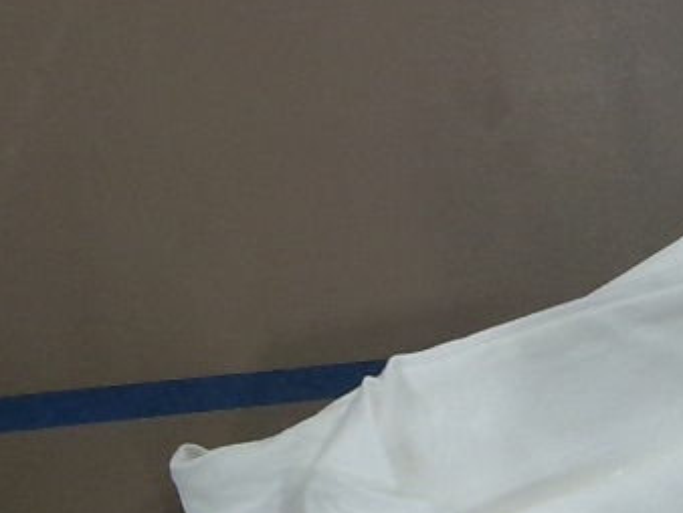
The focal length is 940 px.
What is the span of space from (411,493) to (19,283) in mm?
128

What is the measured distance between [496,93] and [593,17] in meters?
0.051

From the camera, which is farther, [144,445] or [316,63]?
[316,63]

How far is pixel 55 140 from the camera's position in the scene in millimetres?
293

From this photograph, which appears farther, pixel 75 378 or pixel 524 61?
pixel 524 61

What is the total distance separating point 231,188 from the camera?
29.5cm

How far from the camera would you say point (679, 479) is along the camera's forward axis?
0.280 meters

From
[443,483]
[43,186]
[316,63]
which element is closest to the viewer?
[443,483]

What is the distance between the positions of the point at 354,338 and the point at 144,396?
0.063 m

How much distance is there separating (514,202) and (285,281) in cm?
7.9

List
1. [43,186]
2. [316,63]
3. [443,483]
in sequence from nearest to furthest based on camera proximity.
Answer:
[443,483] < [43,186] < [316,63]

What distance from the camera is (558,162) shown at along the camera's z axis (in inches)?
12.24

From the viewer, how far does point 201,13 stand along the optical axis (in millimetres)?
312

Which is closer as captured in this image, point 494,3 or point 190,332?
point 190,332

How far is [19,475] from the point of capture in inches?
10.42

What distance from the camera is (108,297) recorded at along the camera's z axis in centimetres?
28.1

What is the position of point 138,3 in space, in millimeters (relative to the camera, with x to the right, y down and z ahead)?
(-68, -85, 311)

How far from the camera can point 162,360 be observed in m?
0.278

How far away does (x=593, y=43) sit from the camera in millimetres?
327

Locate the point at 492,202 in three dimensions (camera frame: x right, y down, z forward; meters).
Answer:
(0.049, -0.017, 0.304)

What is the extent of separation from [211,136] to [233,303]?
55 mm

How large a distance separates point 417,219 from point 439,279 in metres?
0.021

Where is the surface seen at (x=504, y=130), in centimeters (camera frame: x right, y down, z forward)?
(5.5, -4.2, 31.2)
